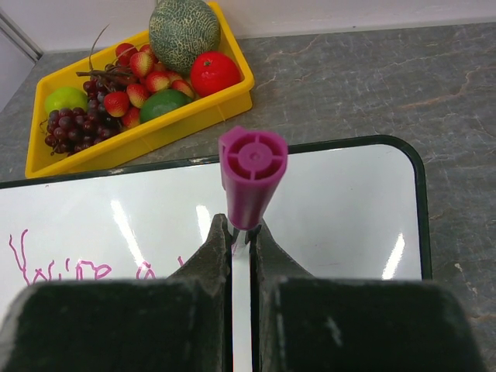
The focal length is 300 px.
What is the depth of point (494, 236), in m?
0.312
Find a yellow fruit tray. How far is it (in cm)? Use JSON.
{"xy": [214, 108], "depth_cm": 44.7}
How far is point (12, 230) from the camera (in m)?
0.259
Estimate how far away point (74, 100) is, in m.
0.526
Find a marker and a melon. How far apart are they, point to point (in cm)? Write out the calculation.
Marker: at (252, 155), depth: about 6.0 cm
Melon: at (184, 27), depth: about 45.8 cm
Gap in the image plane: about 25.4 cm
Depth gap = 45.8 - 6.0 = 39.8 cm
Distance = sqrt(gap in the image plane^2 + depth gap^2) = sqrt(25.4^2 + 39.8^2) = 47.2 cm
